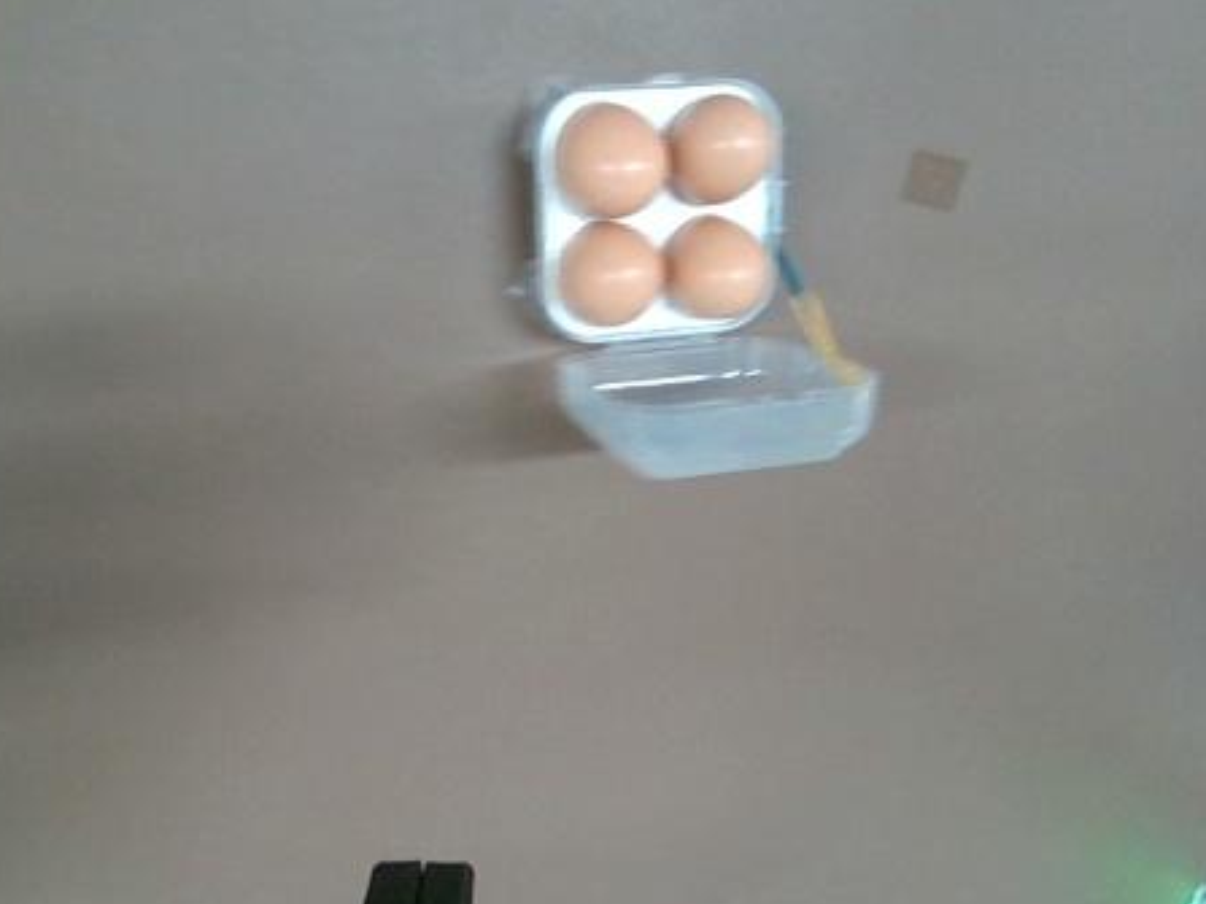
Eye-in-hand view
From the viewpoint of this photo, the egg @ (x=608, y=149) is 40.1 centimetres away.
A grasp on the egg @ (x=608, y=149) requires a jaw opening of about 4.4 centimetres.
